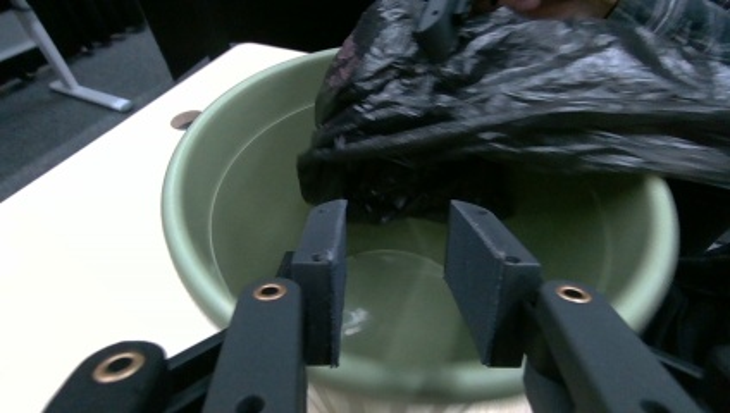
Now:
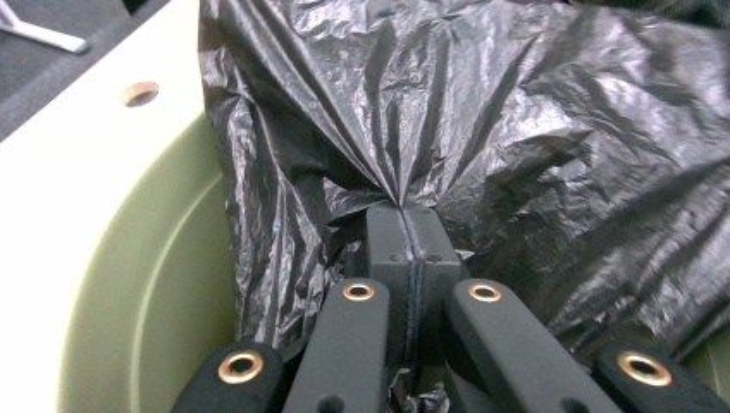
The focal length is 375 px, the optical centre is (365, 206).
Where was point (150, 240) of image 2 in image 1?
[220, 153]
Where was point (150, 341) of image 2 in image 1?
[214, 218]
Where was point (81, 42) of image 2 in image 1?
[127, 102]
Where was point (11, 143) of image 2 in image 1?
[82, 153]
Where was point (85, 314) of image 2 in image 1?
[184, 174]
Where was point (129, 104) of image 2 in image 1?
[179, 127]
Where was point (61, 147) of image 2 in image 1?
[121, 156]
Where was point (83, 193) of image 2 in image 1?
[136, 190]
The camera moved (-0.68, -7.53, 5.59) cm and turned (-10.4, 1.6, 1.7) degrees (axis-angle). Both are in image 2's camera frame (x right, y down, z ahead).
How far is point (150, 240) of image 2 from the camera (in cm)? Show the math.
Match in image 1: (220, 153)
Lens distortion: small
Without the rotation = (220, 153) rotated by (10.4, -1.6, -1.7) degrees = (199, 85)
Disparity in y = 85 - 240 = -155 px
Pixels from centre = 85 - 206 = -121 px
Depth = (focal length * move down - pixels from centre * move ahead) / disparity = (375 * (-7.53) - (-121) * 5.59) / (-155) = (-2823.75 - (-676.39)) / (-155) = -2147.36 / (-155) = 13.9 cm
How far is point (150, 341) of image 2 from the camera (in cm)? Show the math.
Match in image 1: (214, 218)
Lens distortion: small
Without the rotation = (214, 218) rotated by (10.4, -1.6, -1.7) degrees = (200, 154)
Disparity in y = 154 - 341 = -187 px
Pixels from centre = 154 - 206 = -52 px
Depth = (focal length * move down - pixels from centre * move ahead) / disparity = (375 * (-7.53) - (-52) * 5.59) / (-187) = (-2823.75 - (-290.68)) / (-187) = -2533.07 / (-187) = 13.5 cm
